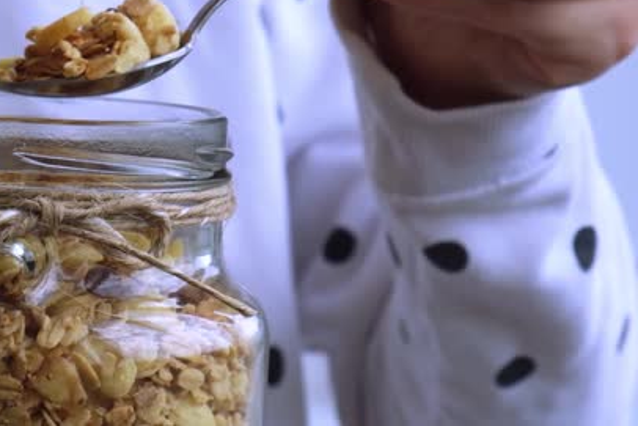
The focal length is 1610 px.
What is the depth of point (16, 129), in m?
0.320
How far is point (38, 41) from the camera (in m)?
0.343
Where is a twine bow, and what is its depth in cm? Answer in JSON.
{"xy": [13, 230], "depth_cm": 30.5}
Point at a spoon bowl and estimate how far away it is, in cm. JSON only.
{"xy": [99, 84], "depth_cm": 34.2}
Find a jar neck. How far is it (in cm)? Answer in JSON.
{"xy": [181, 250], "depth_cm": 33.5}
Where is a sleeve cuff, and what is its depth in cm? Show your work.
Location: (451, 132)
Edges: (354, 76), (542, 167)
Size in pixels = √((542 - 354)² + (167 - 76)²) = 209 px
Real size ≈ 6.3 cm
Distance from the camera = focal length · real size / size in pixels = 1610 · 6.3 / 209 = 48.5 cm
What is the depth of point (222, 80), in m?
0.549
